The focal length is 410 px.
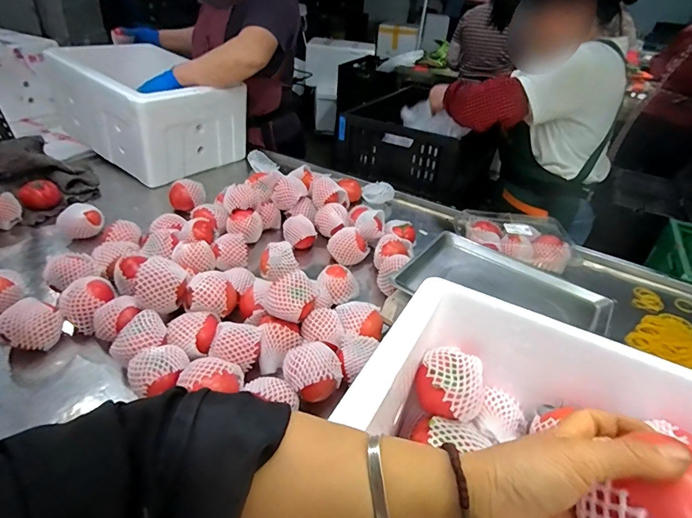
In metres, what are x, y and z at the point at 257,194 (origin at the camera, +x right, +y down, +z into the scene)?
(-0.223, -0.163, 1.032)

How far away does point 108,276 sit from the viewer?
2.636ft

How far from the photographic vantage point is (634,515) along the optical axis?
0.220 meters

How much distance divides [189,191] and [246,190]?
179 millimetres

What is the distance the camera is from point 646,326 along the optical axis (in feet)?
2.889

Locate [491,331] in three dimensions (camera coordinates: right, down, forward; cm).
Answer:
(17.3, 8.5, 49.2)

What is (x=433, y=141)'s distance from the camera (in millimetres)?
1235

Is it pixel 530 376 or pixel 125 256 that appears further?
pixel 125 256

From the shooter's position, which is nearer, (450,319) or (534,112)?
(450,319)

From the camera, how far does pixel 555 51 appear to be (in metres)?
1.157

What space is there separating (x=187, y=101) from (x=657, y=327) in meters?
1.280

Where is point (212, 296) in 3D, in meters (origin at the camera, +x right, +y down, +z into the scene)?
(-0.232, 0.065, 0.720)

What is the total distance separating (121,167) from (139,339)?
878 mm

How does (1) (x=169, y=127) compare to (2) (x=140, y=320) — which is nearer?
(2) (x=140, y=320)

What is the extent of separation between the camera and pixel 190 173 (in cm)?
131.2

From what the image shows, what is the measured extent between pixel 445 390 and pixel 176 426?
313 millimetres

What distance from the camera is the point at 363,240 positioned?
3.149ft

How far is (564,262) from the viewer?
0.976 metres

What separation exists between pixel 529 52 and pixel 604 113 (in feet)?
0.931

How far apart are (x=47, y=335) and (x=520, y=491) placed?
2.429 ft

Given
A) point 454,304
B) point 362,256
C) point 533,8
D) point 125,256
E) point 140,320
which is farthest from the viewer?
point 533,8

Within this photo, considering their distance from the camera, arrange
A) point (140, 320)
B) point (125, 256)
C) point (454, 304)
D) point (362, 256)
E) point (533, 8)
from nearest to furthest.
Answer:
point (454, 304) → point (140, 320) → point (125, 256) → point (362, 256) → point (533, 8)

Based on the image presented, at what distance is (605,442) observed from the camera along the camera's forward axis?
0.221 m
